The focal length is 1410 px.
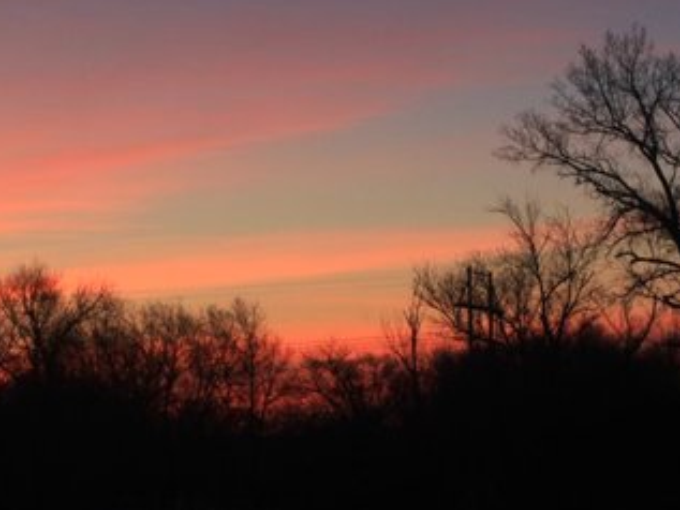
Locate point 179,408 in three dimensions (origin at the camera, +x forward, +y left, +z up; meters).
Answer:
(69.38, 7.93, -7.55)

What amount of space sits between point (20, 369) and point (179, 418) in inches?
355

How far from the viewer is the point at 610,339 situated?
64.0m

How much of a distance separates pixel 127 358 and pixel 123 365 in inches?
25.2

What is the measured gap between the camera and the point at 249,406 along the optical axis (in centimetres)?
7538

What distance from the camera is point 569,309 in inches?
2314

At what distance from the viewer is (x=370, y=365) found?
243ft

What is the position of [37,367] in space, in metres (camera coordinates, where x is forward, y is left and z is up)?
(62.97, 13.59, -5.07)

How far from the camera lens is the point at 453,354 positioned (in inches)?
2656

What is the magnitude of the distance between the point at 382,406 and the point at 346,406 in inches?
268

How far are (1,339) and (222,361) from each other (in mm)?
12457

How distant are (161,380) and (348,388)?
12040mm

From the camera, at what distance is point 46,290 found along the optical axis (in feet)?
245

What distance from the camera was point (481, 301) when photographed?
2404 inches

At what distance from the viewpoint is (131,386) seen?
62711mm

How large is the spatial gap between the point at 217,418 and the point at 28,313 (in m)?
11.9

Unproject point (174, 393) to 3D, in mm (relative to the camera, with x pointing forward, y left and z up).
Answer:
(72165, 8465, -7090)

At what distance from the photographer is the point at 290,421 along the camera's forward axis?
235 feet
